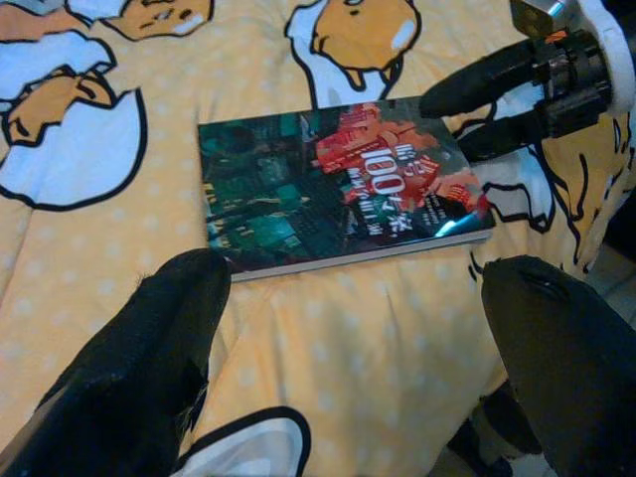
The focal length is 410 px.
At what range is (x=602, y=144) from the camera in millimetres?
373

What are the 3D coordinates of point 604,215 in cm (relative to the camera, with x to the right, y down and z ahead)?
(28.0, -2.6, 40.1)

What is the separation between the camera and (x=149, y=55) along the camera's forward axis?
0.39m

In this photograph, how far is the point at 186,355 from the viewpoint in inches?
3.00

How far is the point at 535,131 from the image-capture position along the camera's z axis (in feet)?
0.94

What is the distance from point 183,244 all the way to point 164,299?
0.696ft

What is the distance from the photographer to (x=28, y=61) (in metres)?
0.39

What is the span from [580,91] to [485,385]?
0.709 ft

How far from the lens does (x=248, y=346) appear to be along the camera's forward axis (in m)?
0.25

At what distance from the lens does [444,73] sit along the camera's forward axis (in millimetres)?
375

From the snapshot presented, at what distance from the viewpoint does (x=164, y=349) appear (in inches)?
2.66

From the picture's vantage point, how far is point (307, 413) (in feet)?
0.78

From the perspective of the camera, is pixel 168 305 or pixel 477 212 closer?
pixel 168 305

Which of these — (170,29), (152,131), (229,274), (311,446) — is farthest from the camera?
(170,29)

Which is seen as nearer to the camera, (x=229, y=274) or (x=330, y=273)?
(x=229, y=274)

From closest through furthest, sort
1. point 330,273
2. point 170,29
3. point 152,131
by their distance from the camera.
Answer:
point 330,273, point 152,131, point 170,29

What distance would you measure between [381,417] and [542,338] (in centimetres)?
19.8

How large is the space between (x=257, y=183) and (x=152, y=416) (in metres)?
0.25

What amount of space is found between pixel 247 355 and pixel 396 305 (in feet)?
0.33

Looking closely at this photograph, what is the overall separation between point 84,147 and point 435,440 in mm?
349

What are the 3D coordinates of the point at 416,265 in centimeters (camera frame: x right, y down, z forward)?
(6.6, 1.7, 28.4)

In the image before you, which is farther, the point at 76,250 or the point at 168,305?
the point at 76,250

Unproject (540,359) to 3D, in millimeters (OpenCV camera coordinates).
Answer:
(41, 23, 77)
